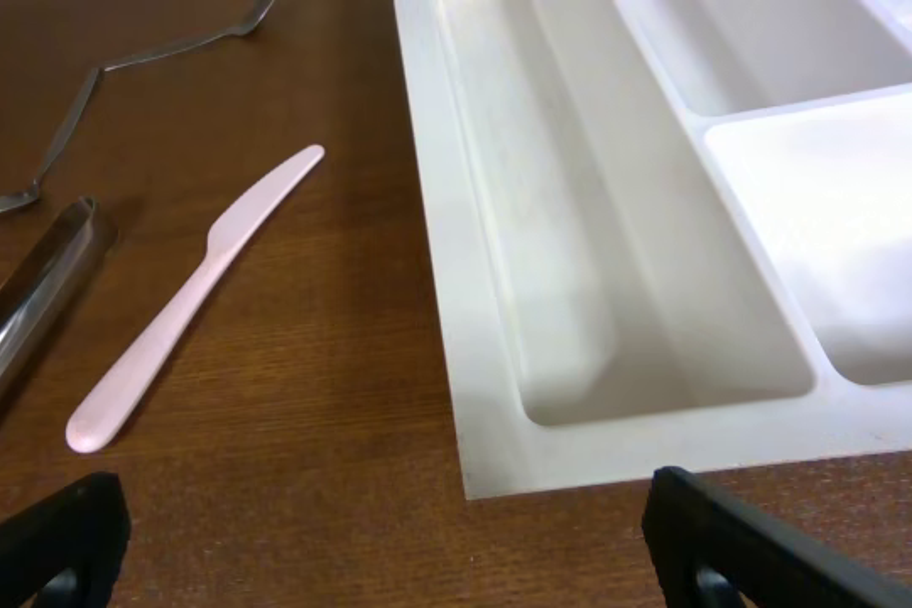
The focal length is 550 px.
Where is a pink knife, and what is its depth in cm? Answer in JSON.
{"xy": [108, 404], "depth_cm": 21.8}
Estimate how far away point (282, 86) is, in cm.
31.5
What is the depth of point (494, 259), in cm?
22.9
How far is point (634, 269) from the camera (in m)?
0.21
